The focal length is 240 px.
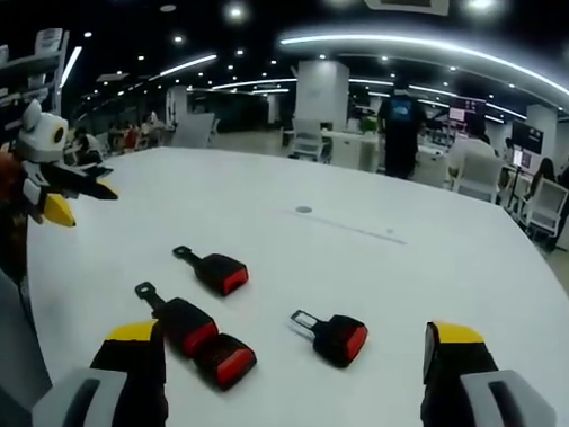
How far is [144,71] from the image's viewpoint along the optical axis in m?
4.551

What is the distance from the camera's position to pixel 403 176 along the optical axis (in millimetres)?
2440

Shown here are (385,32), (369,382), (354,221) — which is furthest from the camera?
(385,32)

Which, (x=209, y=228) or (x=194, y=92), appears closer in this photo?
(x=209, y=228)

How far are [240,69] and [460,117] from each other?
502.0cm

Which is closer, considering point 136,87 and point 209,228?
point 209,228

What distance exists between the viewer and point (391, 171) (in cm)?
251.1

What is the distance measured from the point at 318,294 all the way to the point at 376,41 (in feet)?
15.955

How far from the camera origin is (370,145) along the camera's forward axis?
296.2 centimetres

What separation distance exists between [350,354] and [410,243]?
1.118ft

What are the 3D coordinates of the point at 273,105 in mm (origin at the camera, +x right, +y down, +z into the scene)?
(-282, -2698, 5526)

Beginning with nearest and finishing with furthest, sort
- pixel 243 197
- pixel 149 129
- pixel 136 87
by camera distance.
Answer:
1. pixel 243 197
2. pixel 149 129
3. pixel 136 87

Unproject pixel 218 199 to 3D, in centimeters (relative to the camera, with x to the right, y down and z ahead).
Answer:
(-18.8, -3.9, 65.9)

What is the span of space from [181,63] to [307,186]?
5.861m

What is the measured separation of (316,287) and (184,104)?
6322mm

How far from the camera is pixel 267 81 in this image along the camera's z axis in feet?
17.479

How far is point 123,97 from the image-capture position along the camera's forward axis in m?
4.533

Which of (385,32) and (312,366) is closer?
(312,366)

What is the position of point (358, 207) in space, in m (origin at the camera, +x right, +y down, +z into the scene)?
(0.211, -0.017, 0.656)

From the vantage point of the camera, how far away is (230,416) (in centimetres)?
15.0

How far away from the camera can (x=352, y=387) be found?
0.182m

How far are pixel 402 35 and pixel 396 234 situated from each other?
14.720ft

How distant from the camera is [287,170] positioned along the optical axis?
103.4 cm
